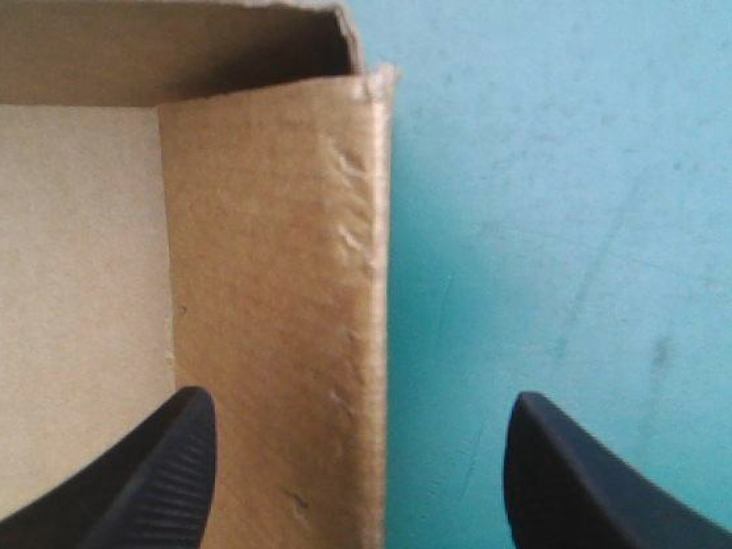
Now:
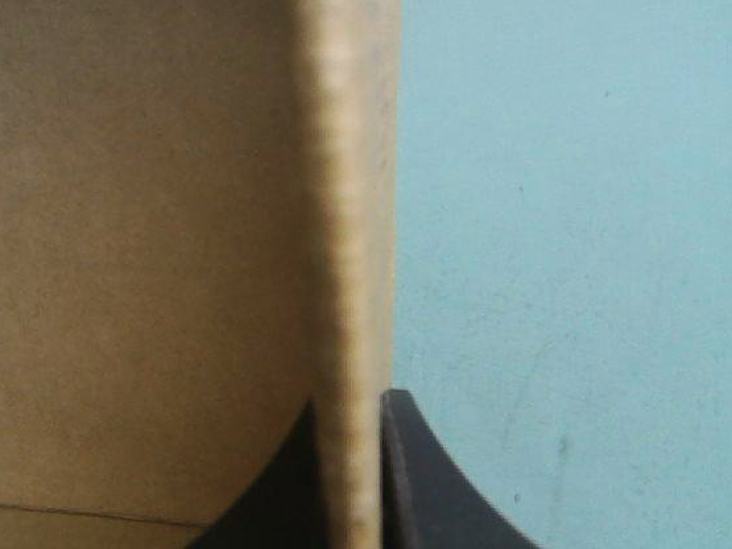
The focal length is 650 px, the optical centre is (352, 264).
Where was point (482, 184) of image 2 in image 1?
out of view
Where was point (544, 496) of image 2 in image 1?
[620, 434]
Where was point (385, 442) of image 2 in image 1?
on the gripper
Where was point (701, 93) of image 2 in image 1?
out of view
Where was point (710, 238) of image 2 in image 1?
out of view
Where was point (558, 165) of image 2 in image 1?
out of view
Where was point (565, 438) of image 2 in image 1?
[658, 343]
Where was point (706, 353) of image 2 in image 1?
out of view
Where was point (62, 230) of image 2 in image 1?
out of view
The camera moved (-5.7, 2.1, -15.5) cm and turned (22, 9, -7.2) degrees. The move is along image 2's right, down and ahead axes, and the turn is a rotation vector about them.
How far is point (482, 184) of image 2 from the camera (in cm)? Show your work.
Same point in image 1: out of view, so can't triangulate
Estimated depth ≈ 38.0 cm
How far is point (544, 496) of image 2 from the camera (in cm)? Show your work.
Same point in image 1: (620, 434)
Lens distortion: small
Without the rotation = (620, 434) rotated by (-22, -9, 7.2) degrees = (505, 762)
Shift in y = 762 − 496 = 266 px
Pixels from centre = 762 − 264 = 498 px
Depth = (focal length × move down − pixels from centre × move ahead) ÷ shift = (650 × 2.1 − 498 × (-15.5)) ÷ 266 = (1365 − (-7719)) ÷ 266 = 9084 ÷ 266 = 34.2 cm
